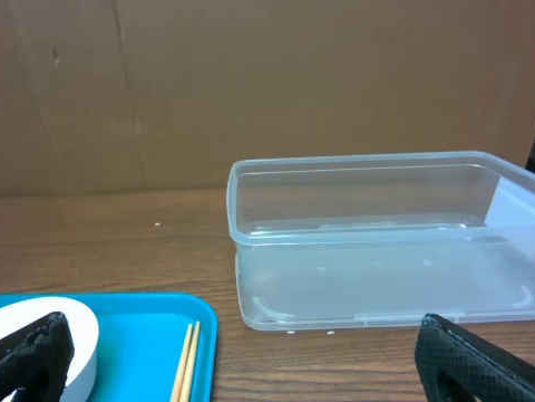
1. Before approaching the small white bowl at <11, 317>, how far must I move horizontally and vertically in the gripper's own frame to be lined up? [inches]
Move 7.5 in to the left and 5.5 in down.
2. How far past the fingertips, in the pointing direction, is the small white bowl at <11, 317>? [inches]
About 6.1 in, forward only.
